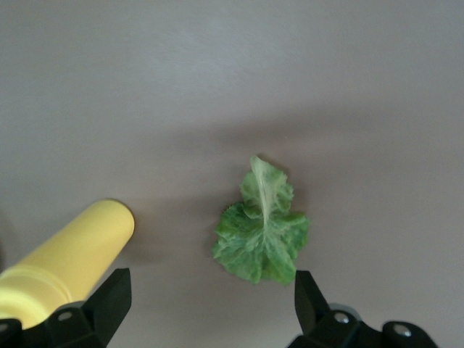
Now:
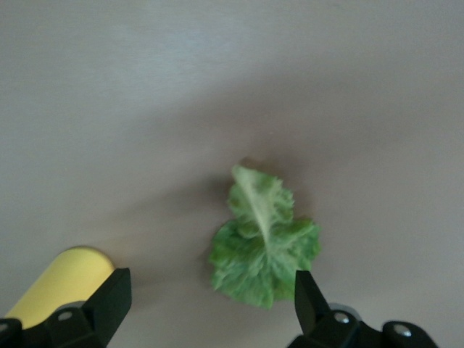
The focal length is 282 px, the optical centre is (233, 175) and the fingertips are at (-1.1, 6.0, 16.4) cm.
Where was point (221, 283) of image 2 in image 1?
[220, 254]
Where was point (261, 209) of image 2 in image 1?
[266, 195]
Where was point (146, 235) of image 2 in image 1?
[166, 200]
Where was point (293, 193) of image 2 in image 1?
[294, 189]
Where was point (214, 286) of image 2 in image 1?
[214, 254]
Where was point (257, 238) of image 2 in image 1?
[258, 219]
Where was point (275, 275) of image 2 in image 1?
[266, 255]
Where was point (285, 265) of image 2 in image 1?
[276, 248]
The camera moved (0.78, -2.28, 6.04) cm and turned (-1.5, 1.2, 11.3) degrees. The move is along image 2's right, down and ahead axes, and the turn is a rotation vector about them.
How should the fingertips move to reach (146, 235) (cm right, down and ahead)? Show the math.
Same point in image 1: (166, 200)
Lens distortion: small
Corrected for the turn = (166, 200) rotated by (1.5, -1.2, -11.3) degrees = (165, 206)
Disparity in y = 206 − 235 = -29 px
Pixels from centre = 206 − 175 = 31 px
Depth = (focal length × move down − pixels from centre × move ahead) / disparity = (282 × (-2.28) − 31 × 6.04) / (-29) = (-642.96 − 187.24) / (-29) = -830.2 / (-29) = 28.6 cm
Right of the camera ≈ -9.0 cm
Down from the camera ≈ 6.1 cm
Offset = (right, down, depth) − fingertips = (-9.0, 6.1, 28.6) − (-1.1, 6.0, 16.4) = (-7.9, 0.1, 12.2) cm
Is that point where the fingertips would close? no
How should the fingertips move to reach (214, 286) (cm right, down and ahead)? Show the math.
Same point in image 1: (214, 254)
Lens distortion: small
Corrected for the turn = (214, 254) rotated by (1.5, -1.2, -11.3) degrees = (223, 249)
Disparity in y = 249 − 286 = -37 px
Pixels from centre = 249 − 175 = 74 px
Depth = (focal length × move down − pixels from centre × move ahead) / disparity = (282 × (-2.28) − 74 × 6.04) / (-37) = (-642.96 − 446.96) / (-37) = -1089.92 / (-37) = 29.5 cm
Right of the camera = (x − centre x) × depth / focal length = (214 − 233) × 29.5 / 282 = -2.0 cm
Down from the camera = (y − centre y) × depth / focal length = (286 − 175) × 29.5 / 282 = 11.6 cm
Offset = (right, down, depth) − fingertips = (-2.0, 11.6, 29.5) − (-1.1, 6.0, 16.4) = (-0.9, 5.6, 13.1) cm
Is that point where the fingertips would close? no
